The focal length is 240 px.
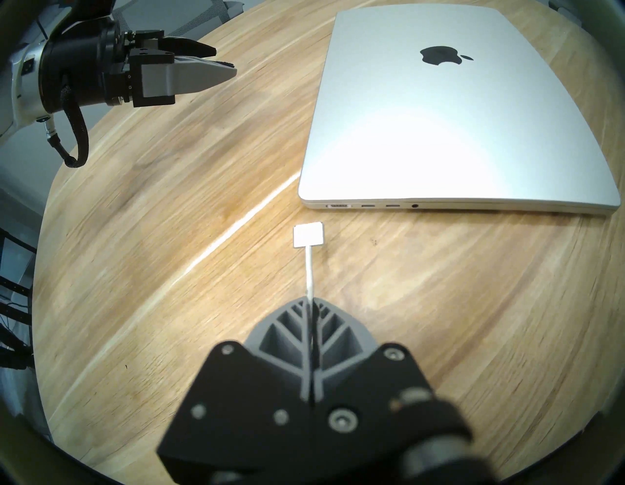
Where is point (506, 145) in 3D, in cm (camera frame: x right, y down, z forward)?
(12.4, -5.8, 13.0)

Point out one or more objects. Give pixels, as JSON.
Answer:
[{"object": "thin white charging cable", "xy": [308, 271]}]

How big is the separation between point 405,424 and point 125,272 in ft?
0.780

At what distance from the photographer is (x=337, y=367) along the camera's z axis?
70 millimetres

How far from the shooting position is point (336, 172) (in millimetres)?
155

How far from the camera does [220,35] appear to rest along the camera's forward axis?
0.408 meters

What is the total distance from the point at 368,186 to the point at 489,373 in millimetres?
120

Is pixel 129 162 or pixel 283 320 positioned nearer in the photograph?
pixel 283 320

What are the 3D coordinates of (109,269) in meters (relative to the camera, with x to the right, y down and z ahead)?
(-0.191, 0.031, 0.203)

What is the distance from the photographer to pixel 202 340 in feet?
0.484

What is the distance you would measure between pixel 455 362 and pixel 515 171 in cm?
11.3

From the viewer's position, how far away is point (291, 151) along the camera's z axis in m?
0.199

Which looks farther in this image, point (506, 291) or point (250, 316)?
point (250, 316)

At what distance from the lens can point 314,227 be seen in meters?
0.137

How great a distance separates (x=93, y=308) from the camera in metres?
0.189

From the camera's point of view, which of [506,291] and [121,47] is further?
[121,47]

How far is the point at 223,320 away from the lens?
0.150 meters

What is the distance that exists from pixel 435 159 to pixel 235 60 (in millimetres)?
337
